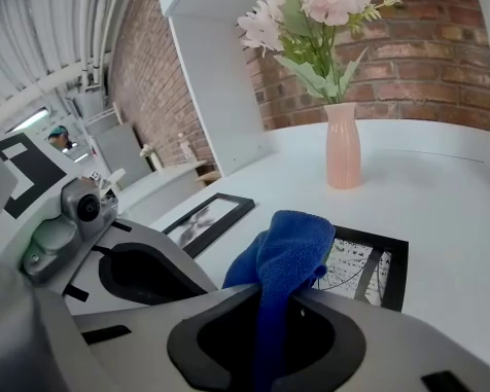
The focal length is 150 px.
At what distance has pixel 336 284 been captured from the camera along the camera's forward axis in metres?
0.097

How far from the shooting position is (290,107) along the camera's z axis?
0.519 m

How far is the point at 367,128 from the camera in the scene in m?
0.321

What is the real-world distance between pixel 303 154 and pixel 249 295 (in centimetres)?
44.1

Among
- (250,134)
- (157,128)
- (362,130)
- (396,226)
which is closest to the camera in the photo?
(396,226)

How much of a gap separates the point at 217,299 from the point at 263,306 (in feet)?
0.090

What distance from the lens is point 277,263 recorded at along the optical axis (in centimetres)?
9.1

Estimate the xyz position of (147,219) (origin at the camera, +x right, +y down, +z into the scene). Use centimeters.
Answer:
(-56.6, 12.7, 84.3)

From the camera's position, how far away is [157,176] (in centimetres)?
130.9

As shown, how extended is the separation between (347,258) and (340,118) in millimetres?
183

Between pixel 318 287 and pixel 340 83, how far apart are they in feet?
0.762

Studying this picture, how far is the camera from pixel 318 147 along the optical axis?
44.5 cm

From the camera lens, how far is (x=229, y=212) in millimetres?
246

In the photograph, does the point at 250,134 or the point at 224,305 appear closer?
the point at 224,305

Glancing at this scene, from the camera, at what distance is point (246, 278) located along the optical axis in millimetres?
108

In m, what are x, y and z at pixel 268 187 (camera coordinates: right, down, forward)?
(0.047, -0.017, 0.314)

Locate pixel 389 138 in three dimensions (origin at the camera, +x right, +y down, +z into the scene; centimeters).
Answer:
(36.3, -16.0, 28.7)

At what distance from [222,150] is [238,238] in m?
0.327

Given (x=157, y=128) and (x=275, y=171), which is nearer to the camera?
(x=275, y=171)

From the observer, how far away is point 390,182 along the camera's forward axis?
190 millimetres

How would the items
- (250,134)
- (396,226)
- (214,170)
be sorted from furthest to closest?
1. (214,170)
2. (250,134)
3. (396,226)

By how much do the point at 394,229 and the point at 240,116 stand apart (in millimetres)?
500
